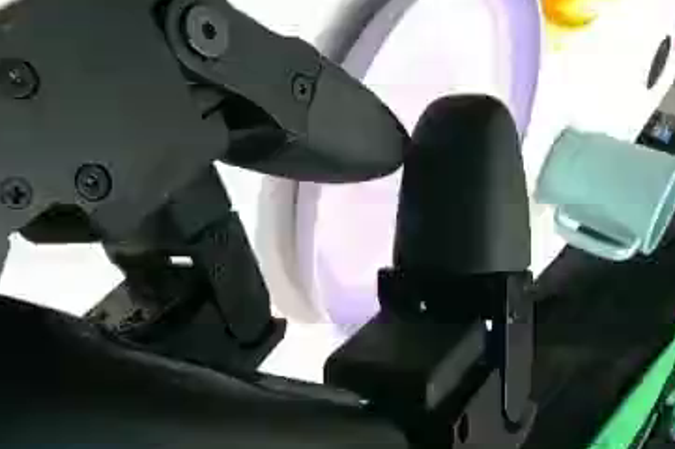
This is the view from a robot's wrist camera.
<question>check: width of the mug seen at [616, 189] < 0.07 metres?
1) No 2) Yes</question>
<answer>1)</answer>
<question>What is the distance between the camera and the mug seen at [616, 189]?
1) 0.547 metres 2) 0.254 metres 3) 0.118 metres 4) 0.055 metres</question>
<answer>1)</answer>
